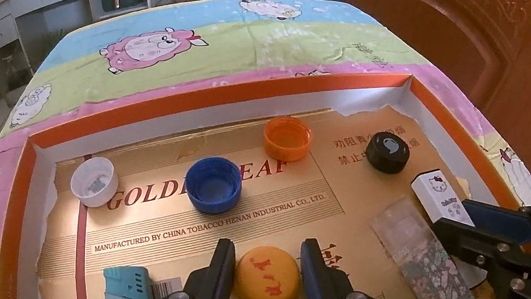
> Dragging both straight at the camera, does the yellow cap at column 266, row 274 reach it after the black cap at column 387, row 151?
no
> Tapping the yellow cap at column 266, row 274 on its left side as the camera sees it: will that move the yellow cap at column 266, row 274 away from the black cap at column 387, row 151?
no
> If the blue cap at column 211, row 179 tows the black cap at column 387, row 151 behind it, which way is the pair heading in the image, left or right?
left
> If you read the image row by row starting at the top edge, which of the yellow cap at column 266, row 274 or the blue cap at column 211, row 179 comes up first?
the blue cap
